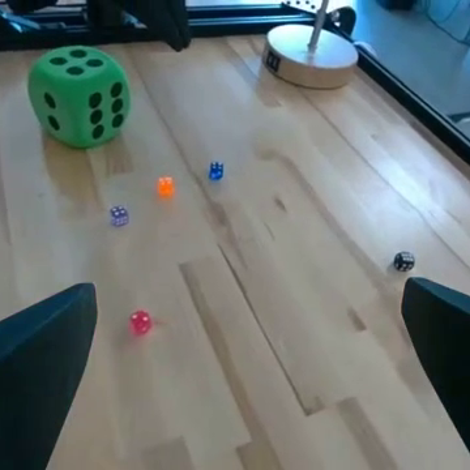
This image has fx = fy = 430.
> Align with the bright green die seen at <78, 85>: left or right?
The answer is left.
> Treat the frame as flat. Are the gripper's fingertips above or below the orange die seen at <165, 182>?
The gripper's fingertips appear below the orange die seen at <165, 182> in the frame.
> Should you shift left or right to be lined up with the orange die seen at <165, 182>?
Left for the orange die seen at <165, 182>.
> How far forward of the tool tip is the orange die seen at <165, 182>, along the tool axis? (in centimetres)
32.4 cm or so.
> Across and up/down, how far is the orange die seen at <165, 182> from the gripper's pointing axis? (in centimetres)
It's 6.7 cm left and 4.7 cm down in the gripper's frame.
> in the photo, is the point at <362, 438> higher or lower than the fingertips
In the photo, the point at <362, 438> appears lower than the fingertips.
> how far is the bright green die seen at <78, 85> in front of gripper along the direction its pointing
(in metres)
0.339 m from the fingertips.
